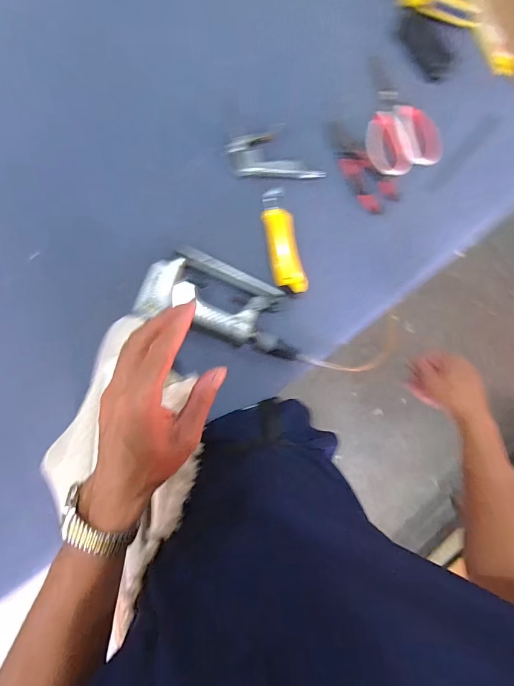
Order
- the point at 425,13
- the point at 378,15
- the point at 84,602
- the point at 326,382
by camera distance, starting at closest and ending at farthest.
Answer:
the point at 84,602 → the point at 425,13 → the point at 378,15 → the point at 326,382

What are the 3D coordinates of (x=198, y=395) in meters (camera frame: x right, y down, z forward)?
(-0.046, 0.041, 0.277)

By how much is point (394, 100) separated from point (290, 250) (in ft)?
0.950

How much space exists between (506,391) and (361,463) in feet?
2.177

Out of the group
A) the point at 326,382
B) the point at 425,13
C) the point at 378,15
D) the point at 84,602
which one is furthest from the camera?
the point at 326,382

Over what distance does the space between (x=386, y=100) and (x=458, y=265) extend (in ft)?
3.179

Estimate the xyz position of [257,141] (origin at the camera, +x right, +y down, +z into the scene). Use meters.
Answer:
(0.001, -0.309, 0.539)

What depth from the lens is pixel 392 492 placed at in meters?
1.401

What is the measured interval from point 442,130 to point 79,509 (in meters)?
0.719

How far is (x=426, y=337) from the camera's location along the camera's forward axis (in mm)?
1406

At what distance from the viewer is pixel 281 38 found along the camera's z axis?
657 millimetres

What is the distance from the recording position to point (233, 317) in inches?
21.04

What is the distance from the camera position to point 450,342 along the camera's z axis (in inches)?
55.51

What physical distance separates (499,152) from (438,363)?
0.378 m

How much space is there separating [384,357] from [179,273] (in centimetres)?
109.1

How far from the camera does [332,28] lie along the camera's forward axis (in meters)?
0.635

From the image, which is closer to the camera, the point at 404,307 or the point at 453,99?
the point at 453,99

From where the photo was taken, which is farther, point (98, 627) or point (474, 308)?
point (474, 308)

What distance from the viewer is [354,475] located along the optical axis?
4.559 ft

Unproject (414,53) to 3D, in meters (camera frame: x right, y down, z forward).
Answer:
(0.258, -0.475, 0.575)

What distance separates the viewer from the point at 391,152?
560mm

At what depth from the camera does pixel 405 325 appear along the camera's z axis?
55.23 inches
